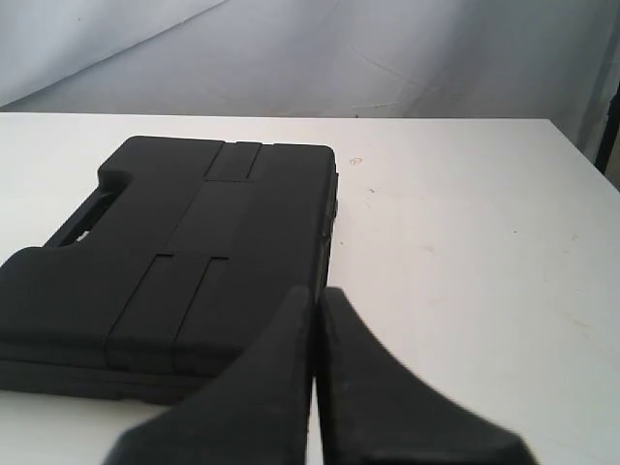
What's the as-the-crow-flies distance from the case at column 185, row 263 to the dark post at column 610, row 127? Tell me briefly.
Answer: It comes to 969mm.
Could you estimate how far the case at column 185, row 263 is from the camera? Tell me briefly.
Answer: About 330mm.
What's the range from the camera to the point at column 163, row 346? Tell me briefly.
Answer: Maybe 273mm.
